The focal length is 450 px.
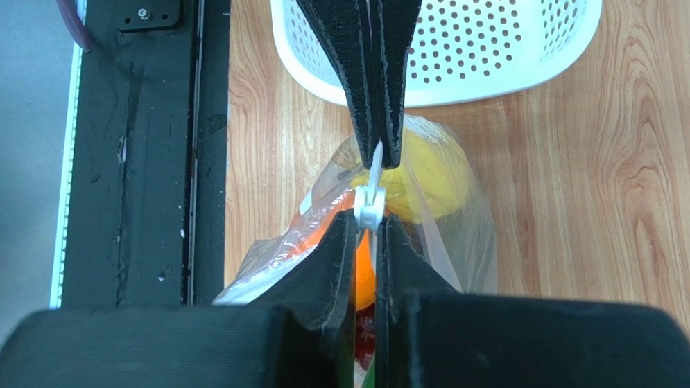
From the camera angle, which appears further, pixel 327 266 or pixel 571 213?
pixel 571 213

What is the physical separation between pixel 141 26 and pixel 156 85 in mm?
64

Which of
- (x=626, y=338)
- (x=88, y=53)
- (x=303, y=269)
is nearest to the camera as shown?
(x=626, y=338)

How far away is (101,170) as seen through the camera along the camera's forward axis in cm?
44.0

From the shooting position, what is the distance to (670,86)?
1.203ft

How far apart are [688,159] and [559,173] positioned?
105 mm

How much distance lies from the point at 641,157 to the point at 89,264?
50.2 centimetres

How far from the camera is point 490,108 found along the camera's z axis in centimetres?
39.0

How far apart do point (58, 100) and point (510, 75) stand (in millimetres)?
444

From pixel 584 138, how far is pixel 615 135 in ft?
0.085

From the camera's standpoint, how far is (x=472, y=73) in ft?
1.283

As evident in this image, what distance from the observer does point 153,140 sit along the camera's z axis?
43.8cm

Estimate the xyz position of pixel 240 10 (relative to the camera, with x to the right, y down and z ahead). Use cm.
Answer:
(-10.5, -18.5, 44.5)

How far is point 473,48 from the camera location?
394 millimetres

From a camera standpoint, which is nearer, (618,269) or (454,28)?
(618,269)

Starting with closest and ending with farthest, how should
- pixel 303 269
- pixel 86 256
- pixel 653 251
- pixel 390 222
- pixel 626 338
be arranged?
pixel 626 338 < pixel 303 269 < pixel 390 222 < pixel 653 251 < pixel 86 256

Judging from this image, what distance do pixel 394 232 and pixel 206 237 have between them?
1.099ft

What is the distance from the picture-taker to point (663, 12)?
14.76 inches

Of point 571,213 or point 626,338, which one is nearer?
point 626,338

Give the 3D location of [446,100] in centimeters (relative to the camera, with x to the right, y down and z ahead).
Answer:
(7.3, -6.7, 31.3)

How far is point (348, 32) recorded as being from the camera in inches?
4.40

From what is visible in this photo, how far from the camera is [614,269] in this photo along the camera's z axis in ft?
1.172

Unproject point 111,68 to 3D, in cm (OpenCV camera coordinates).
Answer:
(-23.4, -12.7, 45.2)
